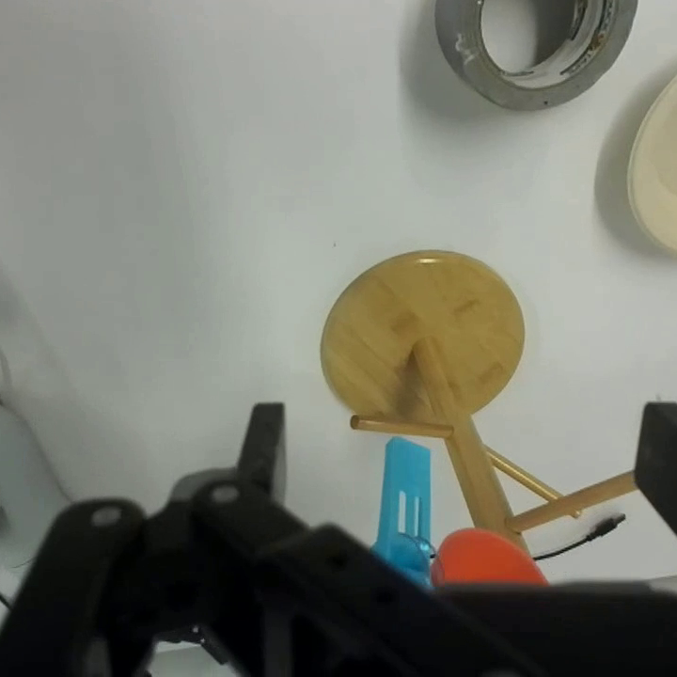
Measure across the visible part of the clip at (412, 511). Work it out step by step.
Physical size ≈ 2.2 cm
Opposite edges: (381, 508), (430, 514)
Size in the image = sqrt((430 - 381)^2 + (514 - 508)^2) = 49 px
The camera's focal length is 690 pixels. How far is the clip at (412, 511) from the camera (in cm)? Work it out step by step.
Distance = focal length * physical size / size in the image = 690 * 2.2 / 49 = 31.0 cm
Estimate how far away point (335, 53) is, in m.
0.456
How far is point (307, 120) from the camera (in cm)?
47.6
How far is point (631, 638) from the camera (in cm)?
8.6
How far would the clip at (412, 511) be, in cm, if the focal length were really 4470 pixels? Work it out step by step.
Distance = focal length * physical size / size in the image = 4470 * 2.2 / 49 = 200.7 cm
